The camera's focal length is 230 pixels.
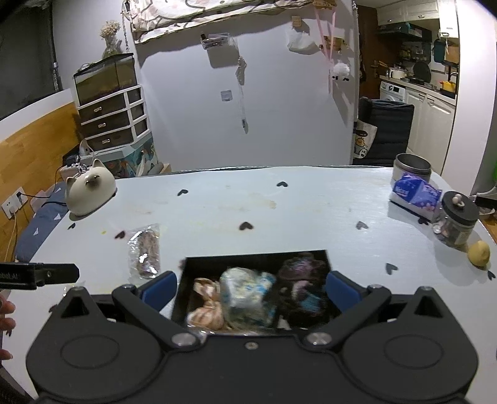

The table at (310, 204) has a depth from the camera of 49.9 centimetres.
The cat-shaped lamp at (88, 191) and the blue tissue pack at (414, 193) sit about 83.2 centimetres from each other.
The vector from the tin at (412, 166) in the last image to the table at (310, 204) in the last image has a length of 31.6 centimetres.
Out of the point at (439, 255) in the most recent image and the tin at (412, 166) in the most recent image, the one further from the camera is the tin at (412, 166) in the most recent image.
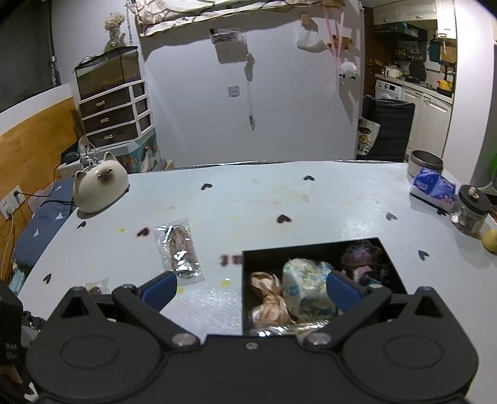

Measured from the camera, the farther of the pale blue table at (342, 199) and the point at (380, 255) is the pale blue table at (342, 199).
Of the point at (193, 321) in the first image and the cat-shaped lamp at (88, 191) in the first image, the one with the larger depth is the cat-shaped lamp at (88, 191) in the first image.
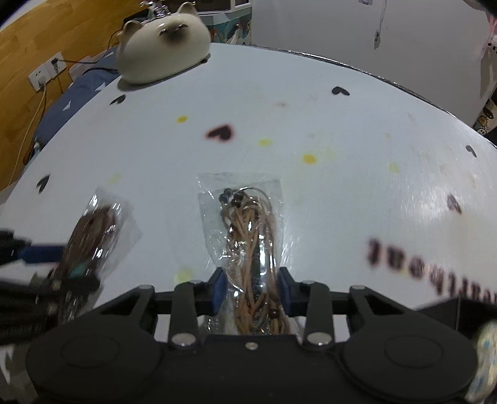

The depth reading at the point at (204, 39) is 31.6 centimetres.
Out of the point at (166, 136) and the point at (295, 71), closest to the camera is the point at (166, 136).
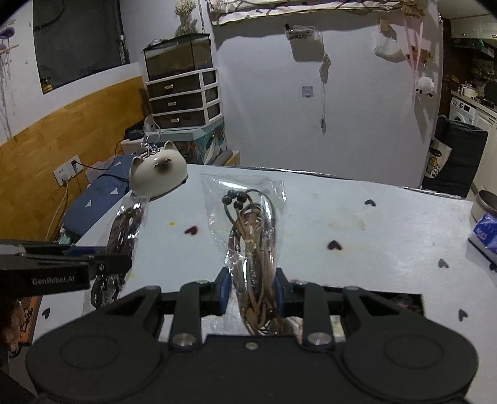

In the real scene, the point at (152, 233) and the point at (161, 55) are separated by 96.8 centimetres, point to point.
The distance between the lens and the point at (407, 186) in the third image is 21.1 centimetres.
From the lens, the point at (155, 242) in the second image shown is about 42.4 centimetres away.
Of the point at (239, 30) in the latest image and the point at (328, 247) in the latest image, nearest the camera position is the point at (328, 247) in the latest image.
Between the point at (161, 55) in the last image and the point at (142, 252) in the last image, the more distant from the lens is the point at (161, 55) in the last image.
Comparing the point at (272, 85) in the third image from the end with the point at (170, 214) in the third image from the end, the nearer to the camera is the point at (170, 214) in the third image from the end.
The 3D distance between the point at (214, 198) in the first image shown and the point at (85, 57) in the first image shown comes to 133.0 centimetres.
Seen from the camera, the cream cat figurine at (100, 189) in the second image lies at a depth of 50.4 centimetres.
